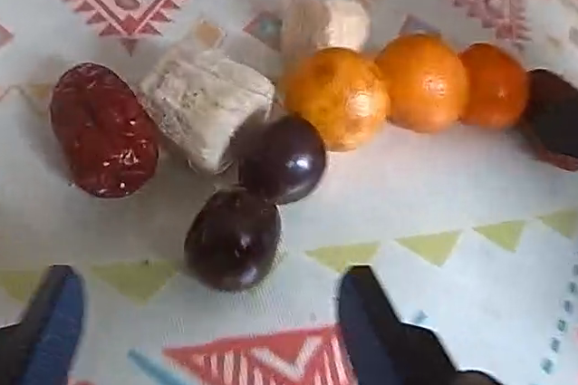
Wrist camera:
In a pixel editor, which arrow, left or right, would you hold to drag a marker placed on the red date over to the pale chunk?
right
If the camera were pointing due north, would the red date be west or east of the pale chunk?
west
